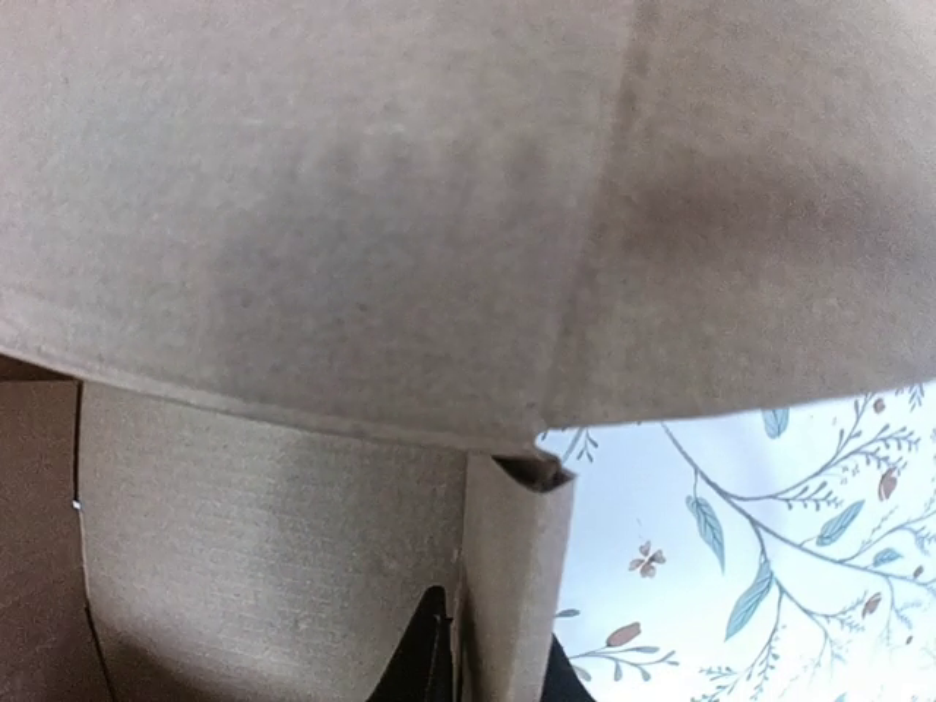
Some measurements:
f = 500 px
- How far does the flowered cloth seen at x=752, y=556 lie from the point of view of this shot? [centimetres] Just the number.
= 12.4
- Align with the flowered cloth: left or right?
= right
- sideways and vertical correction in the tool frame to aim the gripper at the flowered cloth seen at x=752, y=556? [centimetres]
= 8.4 right, then 2.2 down
